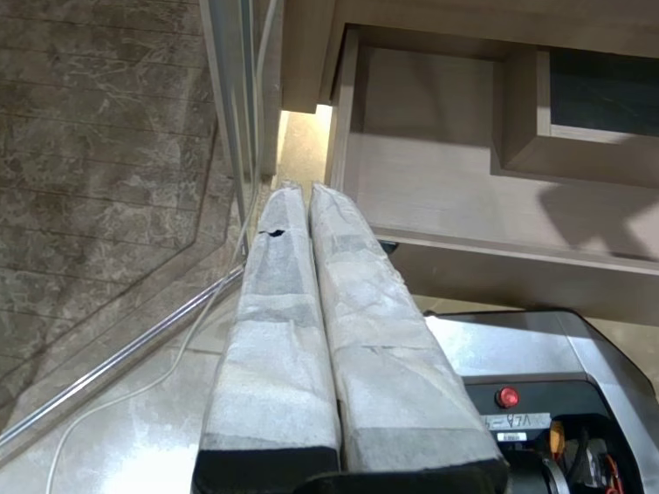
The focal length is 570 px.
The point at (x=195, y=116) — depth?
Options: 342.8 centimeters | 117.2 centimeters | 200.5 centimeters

117.2 centimeters

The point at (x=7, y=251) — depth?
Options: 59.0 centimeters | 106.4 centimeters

106.4 centimeters

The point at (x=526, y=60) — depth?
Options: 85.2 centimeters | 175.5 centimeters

85.2 centimeters

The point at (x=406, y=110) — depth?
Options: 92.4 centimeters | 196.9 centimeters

92.4 centimeters

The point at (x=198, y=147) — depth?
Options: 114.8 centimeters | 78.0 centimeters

114.8 centimeters

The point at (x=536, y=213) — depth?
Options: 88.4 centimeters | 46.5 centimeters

88.4 centimeters

